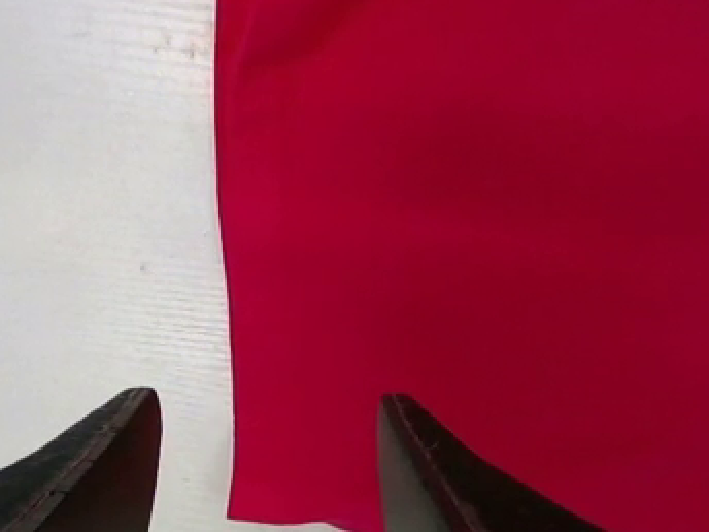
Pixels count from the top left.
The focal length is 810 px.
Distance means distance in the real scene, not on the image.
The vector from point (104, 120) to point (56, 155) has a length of 2.4 centimeters.
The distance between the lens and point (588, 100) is 27.1 centimeters.
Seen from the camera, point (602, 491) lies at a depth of 29.8 centimeters.
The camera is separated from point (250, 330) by 30.0 centimeters.
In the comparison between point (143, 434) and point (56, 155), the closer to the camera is point (143, 434).
